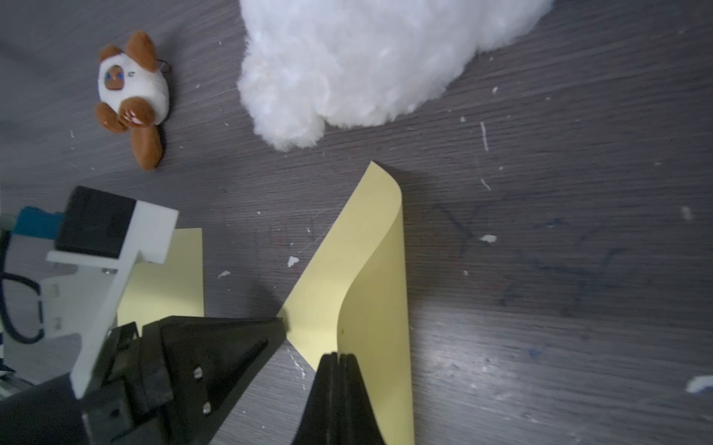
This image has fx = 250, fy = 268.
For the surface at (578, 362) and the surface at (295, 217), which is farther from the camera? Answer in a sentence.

Measured from the camera, the farther of the surface at (578, 362) and the surface at (295, 217) is the surface at (295, 217).

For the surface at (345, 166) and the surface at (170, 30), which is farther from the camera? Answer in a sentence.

Measured from the camera, the farther of the surface at (345, 166) and the surface at (170, 30) is the surface at (170, 30).

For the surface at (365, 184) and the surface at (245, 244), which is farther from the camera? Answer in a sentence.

Measured from the camera, the farther of the surface at (365, 184) and the surface at (245, 244) is the surface at (245, 244).

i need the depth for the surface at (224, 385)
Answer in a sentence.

The depth at the surface at (224, 385) is 15.4 cm.

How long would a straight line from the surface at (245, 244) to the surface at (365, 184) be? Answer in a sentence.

The distance from the surface at (245, 244) to the surface at (365, 184) is 11.8 cm.

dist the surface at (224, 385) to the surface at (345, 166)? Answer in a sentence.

A string stretched from the surface at (224, 385) to the surface at (345, 166) would measure 15.4 cm.

